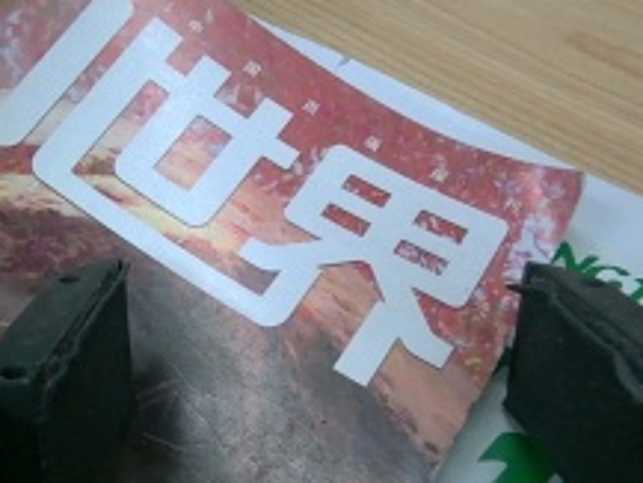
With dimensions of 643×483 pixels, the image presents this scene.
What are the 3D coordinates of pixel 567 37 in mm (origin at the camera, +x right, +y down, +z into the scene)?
(66, -56, 183)

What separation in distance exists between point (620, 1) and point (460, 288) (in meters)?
0.13

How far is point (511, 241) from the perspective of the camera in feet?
0.34

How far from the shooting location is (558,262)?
0.345ft

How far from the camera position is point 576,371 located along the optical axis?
7.6cm

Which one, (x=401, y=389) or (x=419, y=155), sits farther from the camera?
(x=419, y=155)

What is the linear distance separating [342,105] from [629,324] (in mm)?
74

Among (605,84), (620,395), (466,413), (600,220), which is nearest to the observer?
(620,395)

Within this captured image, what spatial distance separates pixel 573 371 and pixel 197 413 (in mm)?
49

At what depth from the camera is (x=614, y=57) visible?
0.18 metres

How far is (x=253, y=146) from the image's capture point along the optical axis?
0.13m

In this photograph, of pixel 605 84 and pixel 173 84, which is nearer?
pixel 173 84

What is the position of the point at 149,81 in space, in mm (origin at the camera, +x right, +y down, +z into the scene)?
(-36, -34, 134)

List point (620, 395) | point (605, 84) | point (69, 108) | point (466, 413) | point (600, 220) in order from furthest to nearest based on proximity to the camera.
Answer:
point (605, 84)
point (69, 108)
point (600, 220)
point (466, 413)
point (620, 395)

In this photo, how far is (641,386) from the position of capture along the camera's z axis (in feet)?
0.22

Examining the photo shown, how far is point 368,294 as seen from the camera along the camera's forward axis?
98 millimetres

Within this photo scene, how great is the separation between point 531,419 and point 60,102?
10.6cm

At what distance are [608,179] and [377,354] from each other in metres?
0.09

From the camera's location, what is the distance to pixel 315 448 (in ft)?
0.28

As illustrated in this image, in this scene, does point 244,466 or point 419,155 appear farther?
point 419,155

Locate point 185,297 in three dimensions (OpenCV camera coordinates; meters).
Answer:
(-0.021, 0.009, 0.098)

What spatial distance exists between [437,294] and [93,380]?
5.1 centimetres

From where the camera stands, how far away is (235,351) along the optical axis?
3.66 inches
